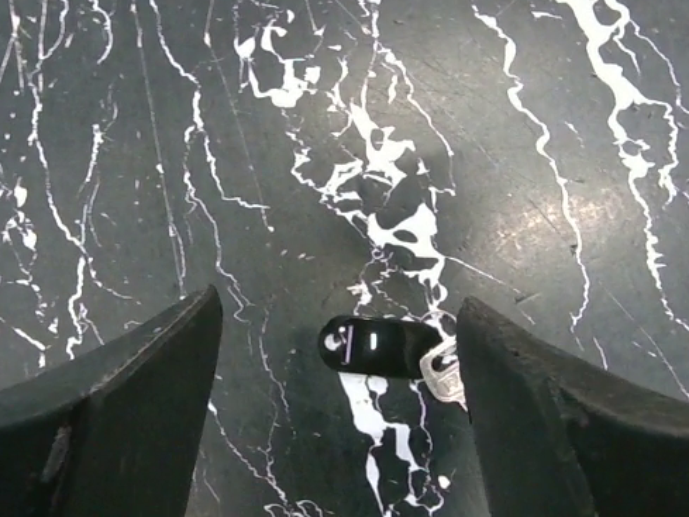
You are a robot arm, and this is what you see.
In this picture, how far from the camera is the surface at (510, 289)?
Depth: 8.4 inches.
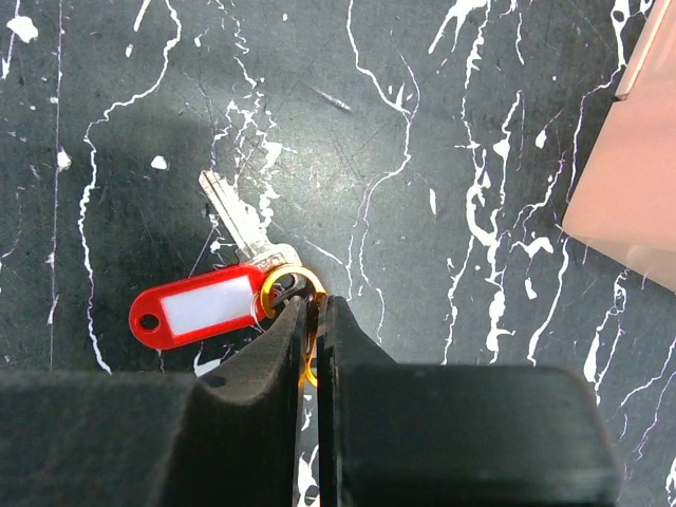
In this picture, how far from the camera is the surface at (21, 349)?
Depth: 5.1 inches.
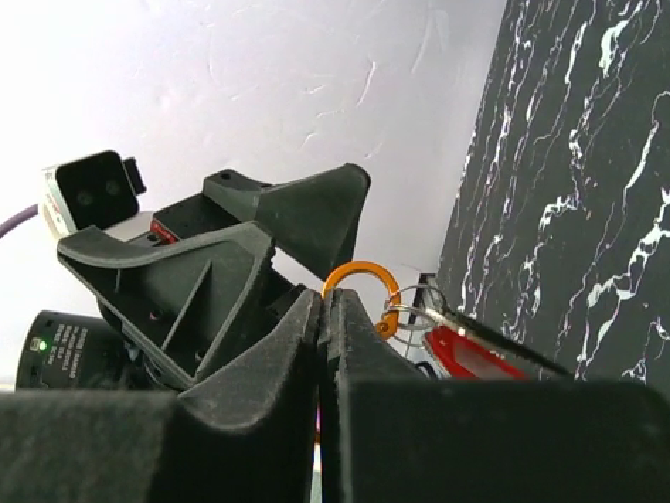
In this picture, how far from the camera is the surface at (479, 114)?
Depth: 27.3 inches.
